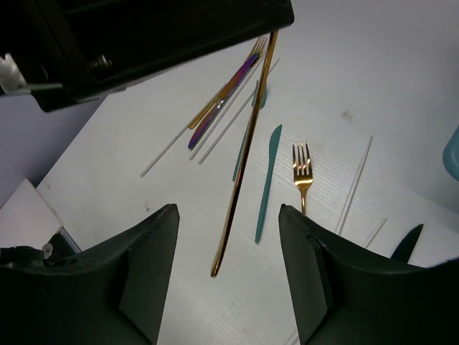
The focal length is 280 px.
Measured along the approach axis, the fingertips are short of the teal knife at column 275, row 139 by 24.7 cm.
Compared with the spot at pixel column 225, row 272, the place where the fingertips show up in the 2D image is higher.
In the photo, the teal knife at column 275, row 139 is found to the right of the gripper.
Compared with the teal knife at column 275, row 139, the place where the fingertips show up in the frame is lower.
